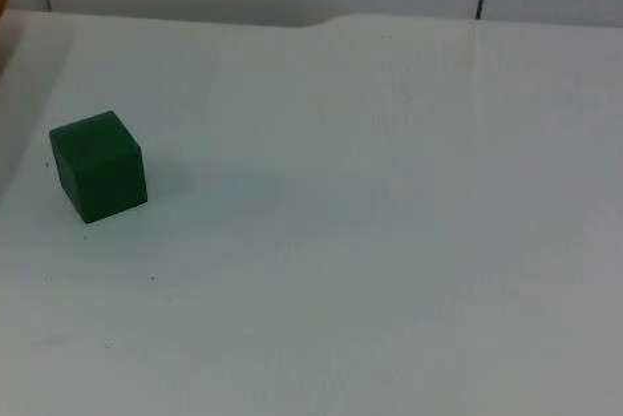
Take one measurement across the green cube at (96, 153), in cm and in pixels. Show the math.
True span ≈ 6.7 cm
Edges: (85, 120), (116, 213)
Span in the image = √((116 - 85)² + (213 - 120)²) = 98 px
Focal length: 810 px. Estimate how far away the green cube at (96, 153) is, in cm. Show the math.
Depth = focal length × true span / span in the image = 810 × 6.7 / 98 = 55.4 cm
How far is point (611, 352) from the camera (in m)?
0.484
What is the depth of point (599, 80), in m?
0.660
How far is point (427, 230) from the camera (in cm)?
55.5
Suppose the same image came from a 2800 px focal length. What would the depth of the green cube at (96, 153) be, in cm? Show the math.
Depth = focal length × true span / span in the image = 2800 × 6.7 / 98 = 191.4 cm
